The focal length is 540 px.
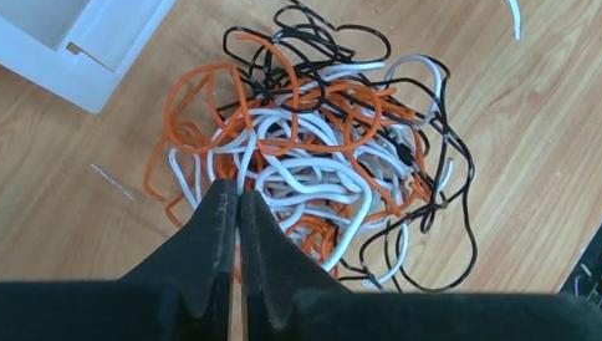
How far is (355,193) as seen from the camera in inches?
7.36

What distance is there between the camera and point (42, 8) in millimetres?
186

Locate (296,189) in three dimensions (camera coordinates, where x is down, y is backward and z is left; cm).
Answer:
(0.6, -17.8, 0.2)

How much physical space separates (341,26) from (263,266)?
16.0 cm

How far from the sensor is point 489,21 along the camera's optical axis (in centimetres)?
25.2

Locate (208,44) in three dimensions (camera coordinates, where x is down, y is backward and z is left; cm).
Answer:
(-5.1, -21.1, 3.8)

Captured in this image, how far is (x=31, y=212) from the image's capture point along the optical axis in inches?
7.77

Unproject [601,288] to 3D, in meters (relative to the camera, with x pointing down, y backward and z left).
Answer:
(0.062, -0.310, -0.159)

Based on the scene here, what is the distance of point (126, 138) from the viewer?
0.205 metres

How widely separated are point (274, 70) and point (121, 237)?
90 millimetres

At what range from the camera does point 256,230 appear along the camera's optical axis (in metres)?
0.108

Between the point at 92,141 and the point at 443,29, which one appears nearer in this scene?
the point at 92,141

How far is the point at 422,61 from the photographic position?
243 mm

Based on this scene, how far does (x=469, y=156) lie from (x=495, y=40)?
55 mm

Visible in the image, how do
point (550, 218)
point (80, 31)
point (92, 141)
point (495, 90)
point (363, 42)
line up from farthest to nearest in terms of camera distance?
point (550, 218)
point (495, 90)
point (363, 42)
point (92, 141)
point (80, 31)

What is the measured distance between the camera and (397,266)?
24.9cm

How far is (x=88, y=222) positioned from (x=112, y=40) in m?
0.079

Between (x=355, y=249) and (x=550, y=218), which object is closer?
(x=355, y=249)

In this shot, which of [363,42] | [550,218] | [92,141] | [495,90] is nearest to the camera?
[92,141]

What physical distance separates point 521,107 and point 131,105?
18.1cm

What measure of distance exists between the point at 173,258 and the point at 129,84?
13.1cm

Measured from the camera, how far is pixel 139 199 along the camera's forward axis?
21.1cm
